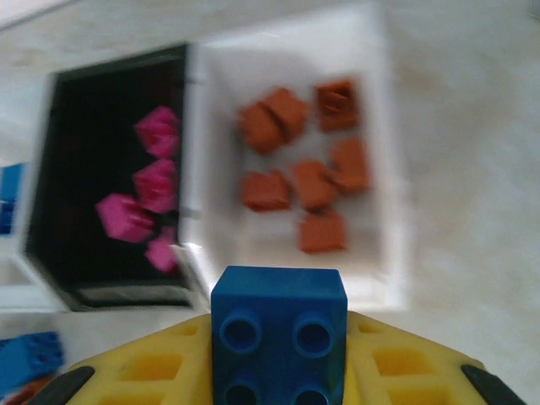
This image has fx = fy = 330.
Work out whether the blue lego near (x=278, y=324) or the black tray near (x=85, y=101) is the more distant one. The black tray
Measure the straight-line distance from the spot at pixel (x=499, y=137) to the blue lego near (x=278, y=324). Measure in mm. 237 millimetres
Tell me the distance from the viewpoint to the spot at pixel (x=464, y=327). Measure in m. 0.211 metres
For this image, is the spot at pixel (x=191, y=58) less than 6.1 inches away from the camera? No
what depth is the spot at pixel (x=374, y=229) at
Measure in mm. 238 millimetres
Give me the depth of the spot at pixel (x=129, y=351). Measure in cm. 7.0 centimetres
